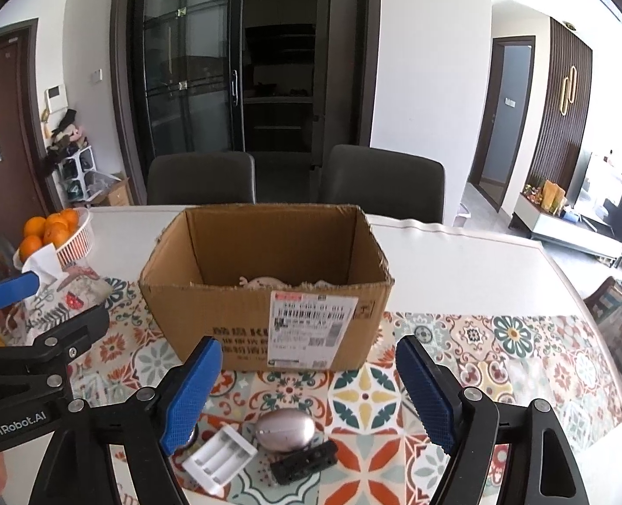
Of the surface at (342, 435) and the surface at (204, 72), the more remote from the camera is the surface at (204, 72).
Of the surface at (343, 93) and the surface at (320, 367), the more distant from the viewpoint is the surface at (343, 93).
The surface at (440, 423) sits 64 millimetres from the camera.
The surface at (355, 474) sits 208 millimetres from the camera.
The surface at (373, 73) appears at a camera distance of 1079 millimetres.
